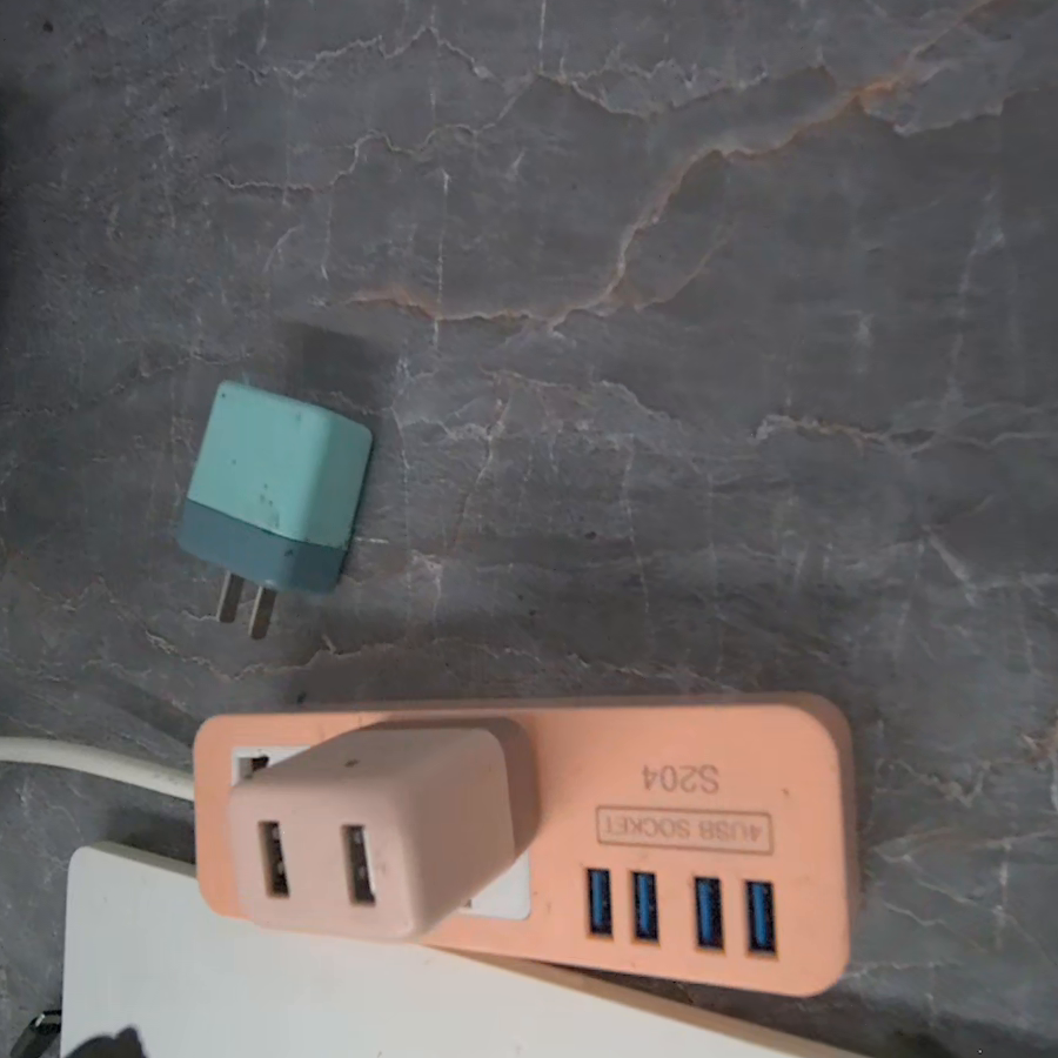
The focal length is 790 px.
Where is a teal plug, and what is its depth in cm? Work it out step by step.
Position in the image: (273, 496)
Endpoints: (186, 493), (348, 539)
Size in pixels = √((348 − 186)² + (539 − 493)²) = 168 px
Real size ≈ 4.5 cm
Depth = focal length × real size ÷ size in pixels = 790 × 4.5 ÷ 168 = 21.2 cm
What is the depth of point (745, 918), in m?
0.15
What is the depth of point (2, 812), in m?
0.29
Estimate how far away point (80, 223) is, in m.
0.28
